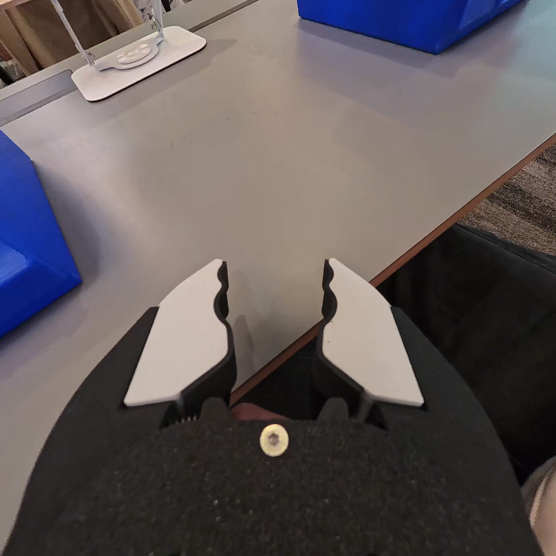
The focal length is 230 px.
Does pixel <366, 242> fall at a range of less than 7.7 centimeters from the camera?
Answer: No.
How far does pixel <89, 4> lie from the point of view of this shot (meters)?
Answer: Roughly 1.117 meters.
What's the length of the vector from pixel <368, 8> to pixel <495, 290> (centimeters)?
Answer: Roughly 39.8 centimeters.
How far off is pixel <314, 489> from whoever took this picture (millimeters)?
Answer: Roughly 42 millimeters.
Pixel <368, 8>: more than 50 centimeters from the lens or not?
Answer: No.
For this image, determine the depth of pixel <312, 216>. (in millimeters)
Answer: Roughly 201 millimeters.
